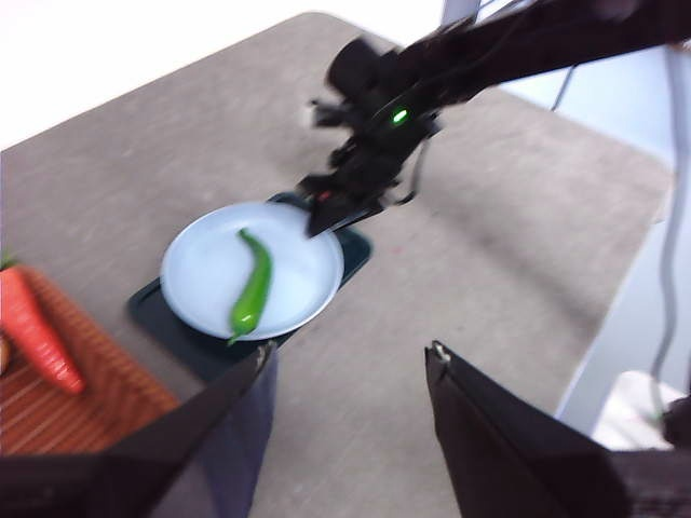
jaw tips to the wicker basket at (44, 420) forward along the gripper's pointing direction (centimeters) ... 25.7
the wicker basket sideways correction (centimeters; use signs: + is left) ... 28.4
gripper approach offset of the green pepper (centimeters) ... 36.1
